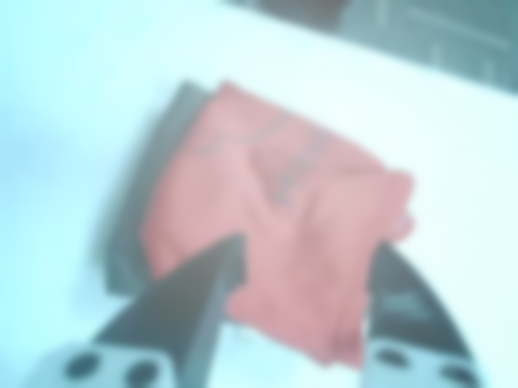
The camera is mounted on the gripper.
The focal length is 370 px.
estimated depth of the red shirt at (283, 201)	24cm.
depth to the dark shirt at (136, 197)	24cm.
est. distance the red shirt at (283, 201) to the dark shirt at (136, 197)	10cm.
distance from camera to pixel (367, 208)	24cm.
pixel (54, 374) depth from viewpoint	7cm.
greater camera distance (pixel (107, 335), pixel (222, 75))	Pixel (222, 75).
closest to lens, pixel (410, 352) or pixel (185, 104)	Pixel (410, 352).
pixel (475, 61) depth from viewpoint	132cm.
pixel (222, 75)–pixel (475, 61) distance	135cm.
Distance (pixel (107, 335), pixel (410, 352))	7cm.
